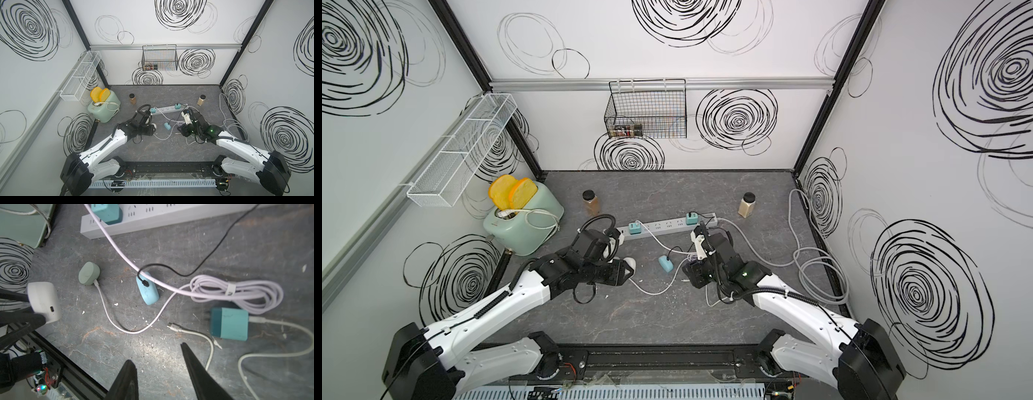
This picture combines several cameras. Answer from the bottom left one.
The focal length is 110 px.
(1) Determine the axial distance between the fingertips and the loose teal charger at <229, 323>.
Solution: 2.9 inches.
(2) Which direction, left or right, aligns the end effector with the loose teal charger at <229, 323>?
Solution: Going by the photo, right.
